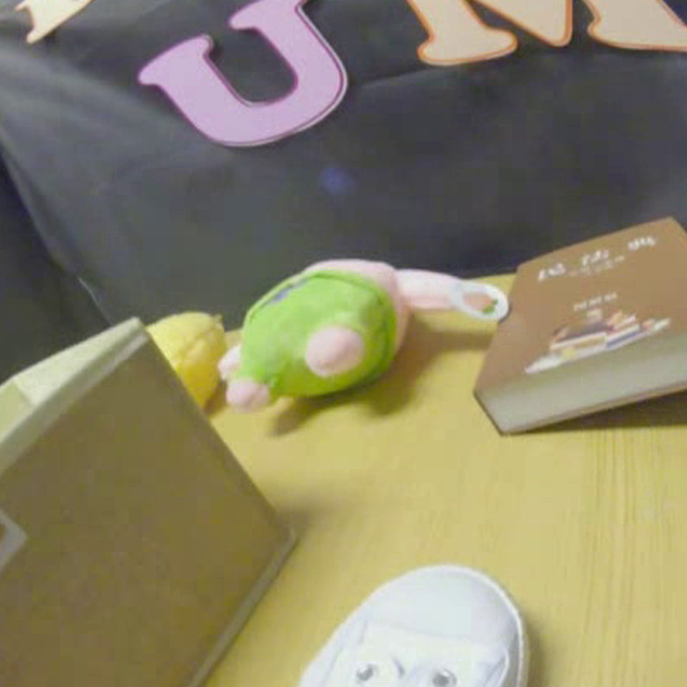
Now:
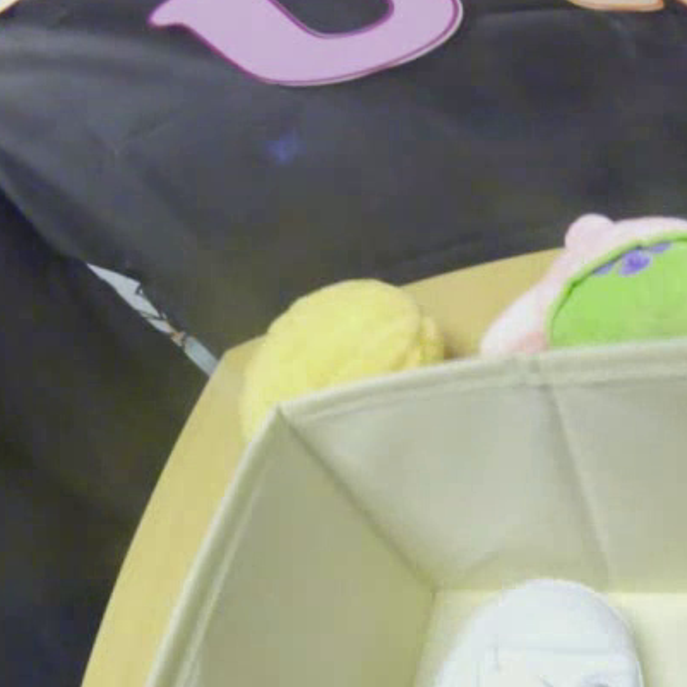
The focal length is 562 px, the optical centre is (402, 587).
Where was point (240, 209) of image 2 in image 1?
[178, 245]
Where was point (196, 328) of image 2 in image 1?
hidden
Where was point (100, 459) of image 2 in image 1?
hidden
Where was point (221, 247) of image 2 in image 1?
[164, 273]
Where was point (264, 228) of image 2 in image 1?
[193, 262]
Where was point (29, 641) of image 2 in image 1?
out of view
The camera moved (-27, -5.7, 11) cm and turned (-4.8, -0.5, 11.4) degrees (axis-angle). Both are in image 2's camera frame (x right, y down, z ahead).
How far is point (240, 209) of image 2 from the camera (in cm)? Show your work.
Match in image 1: (178, 245)
Lens distortion: too large to triangulate
Depth by eye ~ 52.1 cm
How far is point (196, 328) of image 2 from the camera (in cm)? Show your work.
Match in image 1: hidden, so can't triangulate
Depth by eye ~ 70.3 cm
